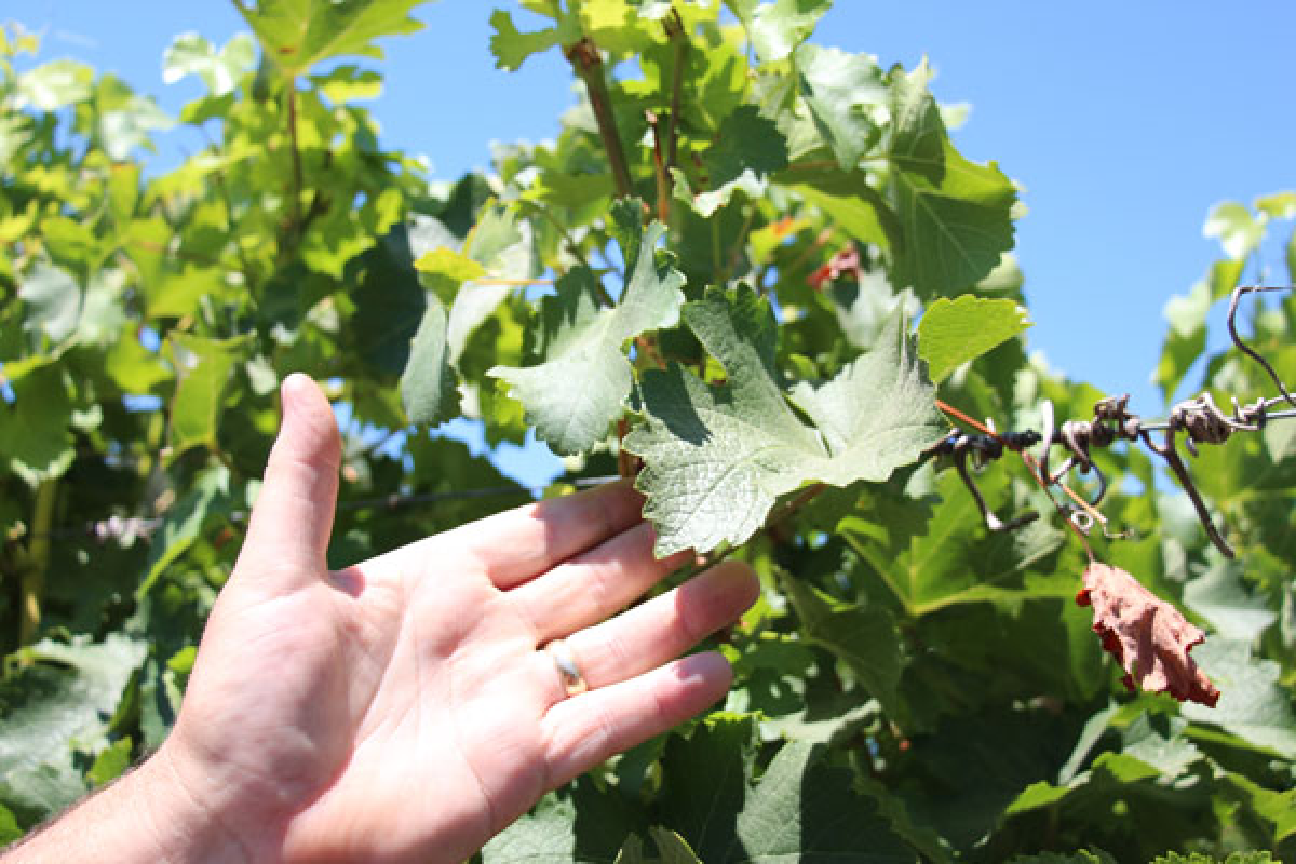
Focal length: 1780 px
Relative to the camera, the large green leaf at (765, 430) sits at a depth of 23.6 in.
